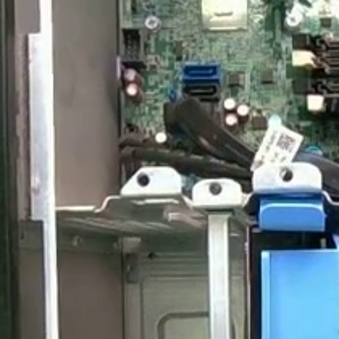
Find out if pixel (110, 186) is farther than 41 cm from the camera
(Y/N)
N.
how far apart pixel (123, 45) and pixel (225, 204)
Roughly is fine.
17 cm.
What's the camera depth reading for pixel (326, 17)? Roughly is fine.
31 cm.
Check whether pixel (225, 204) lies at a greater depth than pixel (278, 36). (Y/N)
N.
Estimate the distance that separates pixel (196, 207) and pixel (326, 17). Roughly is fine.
18 cm.
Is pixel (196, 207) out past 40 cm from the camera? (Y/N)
N.
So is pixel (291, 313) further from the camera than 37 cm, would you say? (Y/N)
N.
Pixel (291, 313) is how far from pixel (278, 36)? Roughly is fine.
19 cm.
